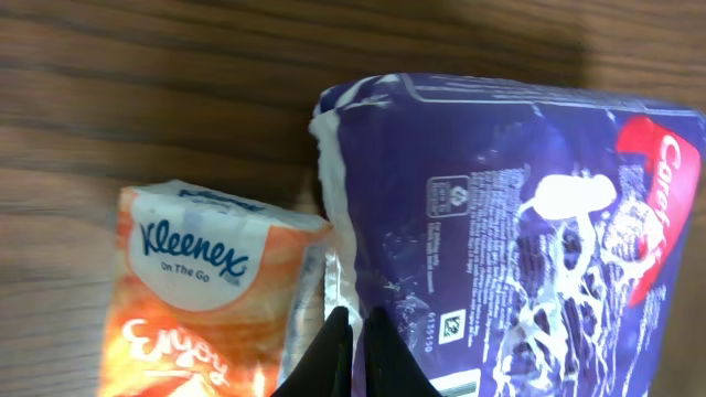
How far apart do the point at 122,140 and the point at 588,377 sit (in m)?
0.165

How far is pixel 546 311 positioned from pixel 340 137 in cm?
7.8

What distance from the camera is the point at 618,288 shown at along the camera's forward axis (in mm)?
114

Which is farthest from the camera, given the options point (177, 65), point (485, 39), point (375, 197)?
point (485, 39)

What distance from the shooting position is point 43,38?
0.097m

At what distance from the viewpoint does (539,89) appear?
0.102 metres

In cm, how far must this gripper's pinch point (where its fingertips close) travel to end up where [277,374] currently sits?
2.5

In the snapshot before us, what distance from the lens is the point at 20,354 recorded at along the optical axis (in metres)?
0.110

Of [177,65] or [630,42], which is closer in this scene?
[177,65]

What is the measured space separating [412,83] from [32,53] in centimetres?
10.3

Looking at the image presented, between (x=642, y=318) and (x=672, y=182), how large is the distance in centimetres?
4.7

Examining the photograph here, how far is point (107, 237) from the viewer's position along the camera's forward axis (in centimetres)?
11.2

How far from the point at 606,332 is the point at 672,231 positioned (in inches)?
1.60

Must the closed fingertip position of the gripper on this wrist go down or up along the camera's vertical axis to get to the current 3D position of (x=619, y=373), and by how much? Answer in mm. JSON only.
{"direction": "down", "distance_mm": 26}

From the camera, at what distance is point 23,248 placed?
10.5cm

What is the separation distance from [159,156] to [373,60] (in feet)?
0.265

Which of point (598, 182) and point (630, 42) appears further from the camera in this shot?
point (630, 42)

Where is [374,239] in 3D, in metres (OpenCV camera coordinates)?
(0.004, 0.010, 0.085)

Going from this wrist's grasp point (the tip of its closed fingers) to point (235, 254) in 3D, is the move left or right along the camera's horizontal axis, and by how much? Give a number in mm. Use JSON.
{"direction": "left", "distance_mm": 29}

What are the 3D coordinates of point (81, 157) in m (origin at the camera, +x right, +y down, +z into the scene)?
(-0.082, -0.013, 0.106)

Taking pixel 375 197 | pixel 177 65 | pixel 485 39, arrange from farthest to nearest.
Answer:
pixel 485 39
pixel 177 65
pixel 375 197

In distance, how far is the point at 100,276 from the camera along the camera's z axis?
0.114m

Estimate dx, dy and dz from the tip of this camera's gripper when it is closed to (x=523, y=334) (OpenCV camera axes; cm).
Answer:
(4.9, 0.5, 0.7)

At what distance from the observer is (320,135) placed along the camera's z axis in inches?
3.81

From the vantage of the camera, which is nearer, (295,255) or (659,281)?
(295,255)

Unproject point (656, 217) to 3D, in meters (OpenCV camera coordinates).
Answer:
(0.097, 0.006, 0.114)

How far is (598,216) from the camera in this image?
105 millimetres
